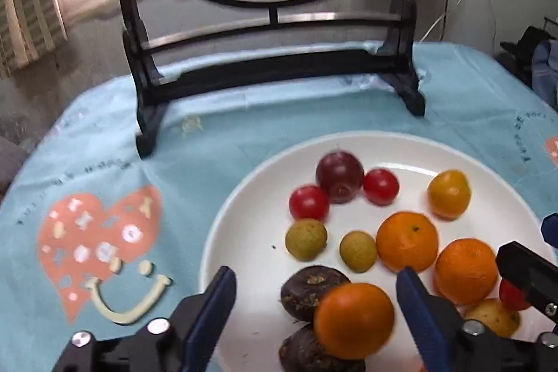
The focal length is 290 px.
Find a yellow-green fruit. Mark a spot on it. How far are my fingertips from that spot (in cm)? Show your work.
Where the fingertips would meet: pixel (314, 269), depth ≈ 13.1 cm
Yellow-green fruit: pixel (357, 249), depth ≈ 18.3 cm
Forward = object depth - fingertip depth = 18.3 - 13.1 = 5.2 cm
Right of the fingertips ≈ 2.8 cm
Down from the fingertips ≈ 0.1 cm
Total distance = √(forward² + right² + down²) = √(5.2² + 2.8² + 0.1²) = 5.9 cm
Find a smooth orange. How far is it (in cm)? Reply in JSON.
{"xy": [407, 239], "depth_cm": 17.6}
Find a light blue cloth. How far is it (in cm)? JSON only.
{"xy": [215, 138], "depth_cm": 30.0}
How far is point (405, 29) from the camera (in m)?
0.315
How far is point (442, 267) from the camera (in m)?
0.167
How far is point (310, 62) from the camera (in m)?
0.340
